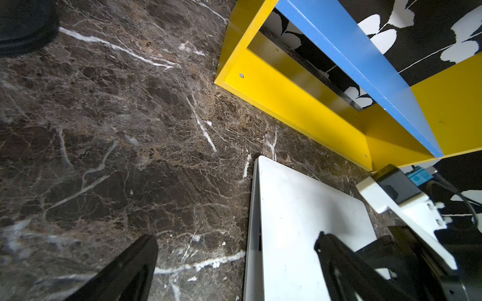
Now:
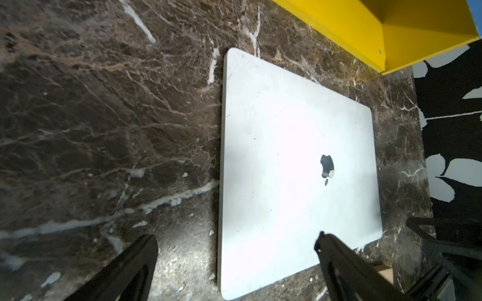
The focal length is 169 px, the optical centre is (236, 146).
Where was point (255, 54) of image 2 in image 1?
[273, 158]
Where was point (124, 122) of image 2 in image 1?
[194, 201]
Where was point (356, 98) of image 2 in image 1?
[350, 193]
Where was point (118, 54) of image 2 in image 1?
[197, 158]
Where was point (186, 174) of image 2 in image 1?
[224, 243]
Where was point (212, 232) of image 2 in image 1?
[237, 297]
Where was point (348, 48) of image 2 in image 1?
[340, 153]
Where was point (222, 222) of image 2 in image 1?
[248, 289]
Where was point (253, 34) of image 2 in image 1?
[272, 144]
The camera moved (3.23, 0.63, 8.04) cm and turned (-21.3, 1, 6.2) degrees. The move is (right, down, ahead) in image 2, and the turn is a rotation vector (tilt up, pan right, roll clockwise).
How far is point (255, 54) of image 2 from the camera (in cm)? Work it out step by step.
In image 1: (273, 158)
Lens distortion: small, but non-square pixels can throw off triangulation
Depth: about 19.7 cm
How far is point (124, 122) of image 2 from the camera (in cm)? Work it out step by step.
In image 1: (194, 201)
Lens distortion: small
Without the rotation = (194, 201) rotated by (21.3, -1, -6.2) degrees = (196, 141)
Shift in x = 196 - 124 = 72 px
Pixels from centre = 196 - 236 = -40 px
Depth = (focal length * move right - pixels from centre * move ahead) / shift = (169 * 3.23 - (-40) * 8.04) / 72 = (545.87 - (-321.6)) / 72 = 867.47 / 72 = 12.0 cm
